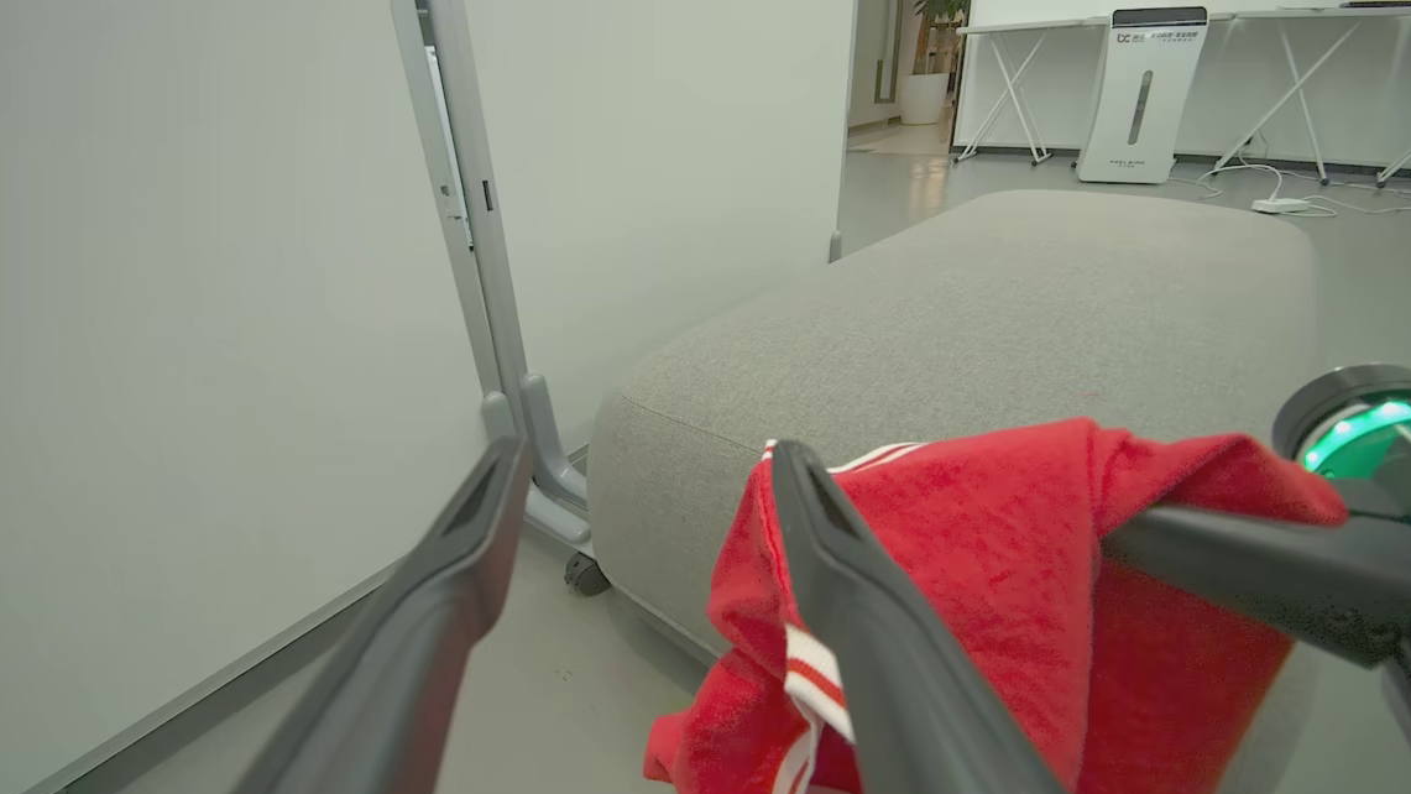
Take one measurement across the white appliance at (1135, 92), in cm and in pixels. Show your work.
Actual size ≈ 36.9 cm
Edges: (1099, 84), (1184, 104)
Size in the image = √((1184 − 1099)² + (104 − 84)²) = 87 px
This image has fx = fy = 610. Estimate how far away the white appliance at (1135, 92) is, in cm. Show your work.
Distance from the camera = focal length × actual size / size in the image = 610 × 36.9 / 87 = 258.7 cm
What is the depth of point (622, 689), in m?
0.667
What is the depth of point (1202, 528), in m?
0.119
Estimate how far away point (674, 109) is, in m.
0.910
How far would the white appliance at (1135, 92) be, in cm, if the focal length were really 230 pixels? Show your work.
Distance from the camera = focal length × actual size / size in the image = 230 × 36.9 / 87 = 97.6 cm
